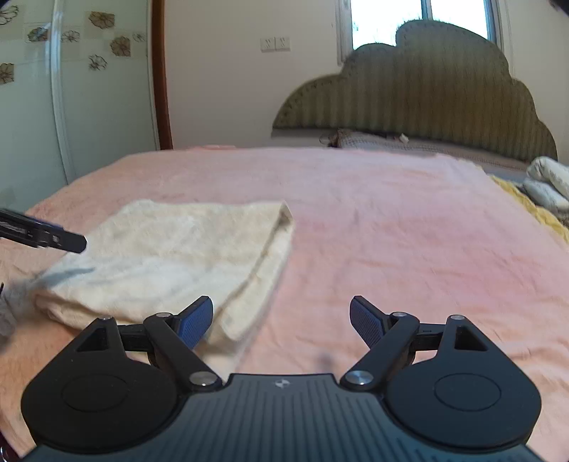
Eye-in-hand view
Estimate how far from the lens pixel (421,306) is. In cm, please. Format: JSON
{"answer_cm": 24.7}
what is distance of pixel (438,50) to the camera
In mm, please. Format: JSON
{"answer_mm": 1075}
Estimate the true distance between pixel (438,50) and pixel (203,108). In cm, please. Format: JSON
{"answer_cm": 155.8}
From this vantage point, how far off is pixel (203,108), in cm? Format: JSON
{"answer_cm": 156.2}
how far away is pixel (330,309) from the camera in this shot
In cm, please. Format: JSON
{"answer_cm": 25.1}
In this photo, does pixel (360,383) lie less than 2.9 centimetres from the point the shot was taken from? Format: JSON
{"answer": false}
